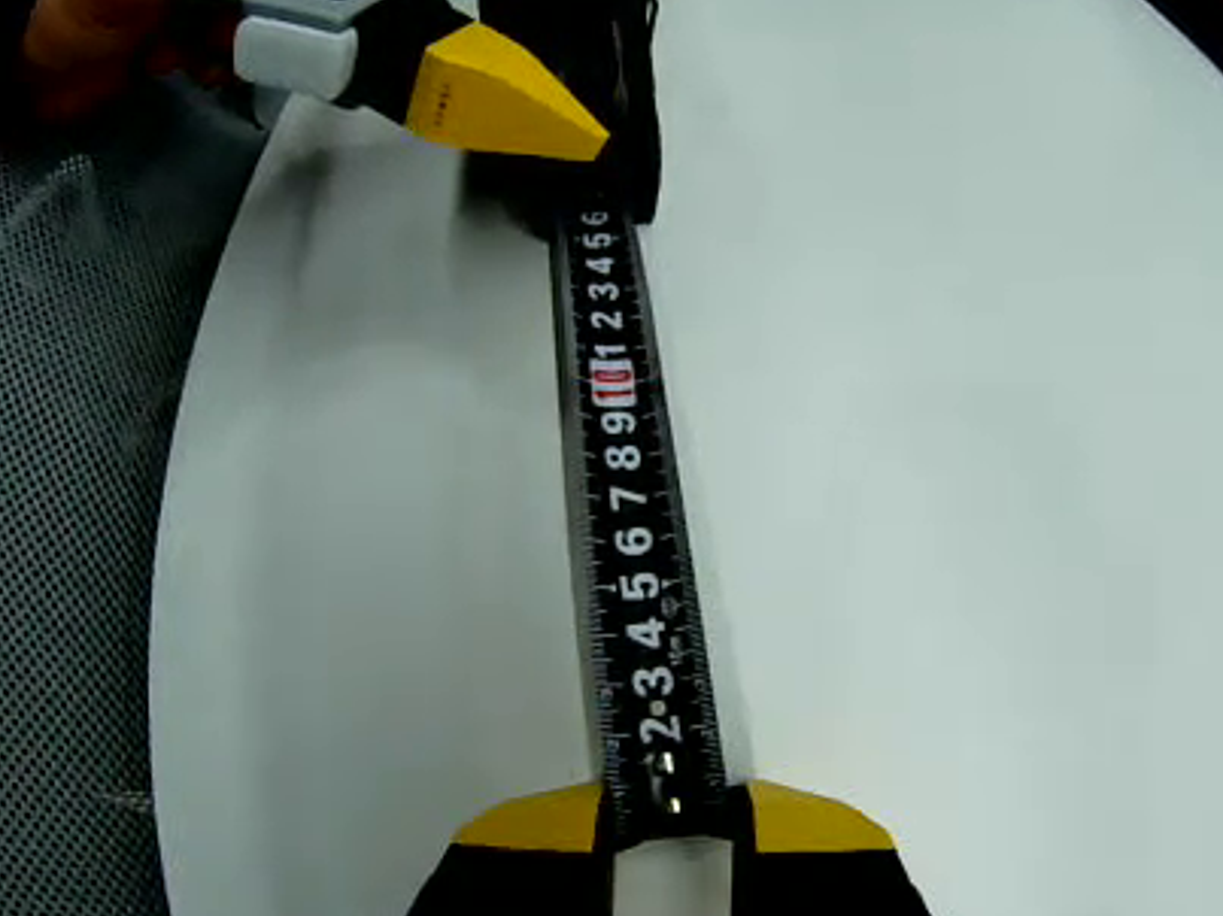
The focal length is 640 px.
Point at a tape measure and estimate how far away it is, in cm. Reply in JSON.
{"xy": [644, 647], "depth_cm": 11.6}
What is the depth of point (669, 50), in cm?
21.5
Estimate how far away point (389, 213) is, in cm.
19.1
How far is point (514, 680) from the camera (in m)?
0.134
